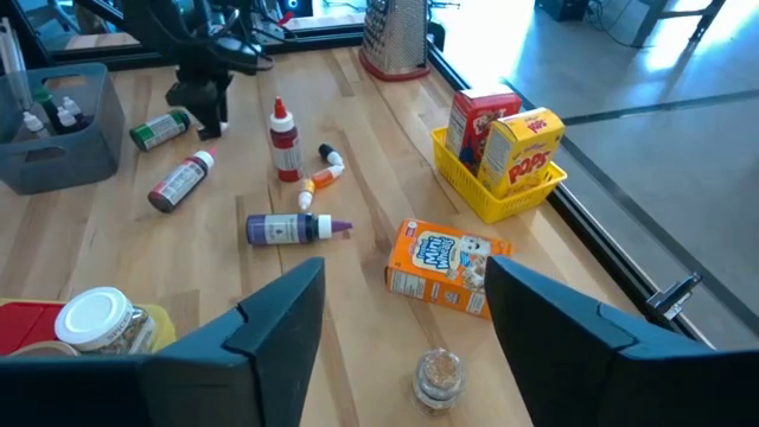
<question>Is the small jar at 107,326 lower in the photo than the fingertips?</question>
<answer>yes</answer>
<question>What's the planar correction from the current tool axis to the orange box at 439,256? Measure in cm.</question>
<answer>right 5.3 centimetres; down 13.0 centimetres</answer>
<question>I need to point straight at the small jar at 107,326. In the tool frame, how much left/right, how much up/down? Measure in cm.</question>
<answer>left 20.0 centimetres; down 11.6 centimetres</answer>
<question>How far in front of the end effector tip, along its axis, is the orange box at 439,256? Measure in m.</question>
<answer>approx. 0.261 metres</answer>
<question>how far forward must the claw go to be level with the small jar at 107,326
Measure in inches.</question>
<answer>approx. 5.0 inches</answer>
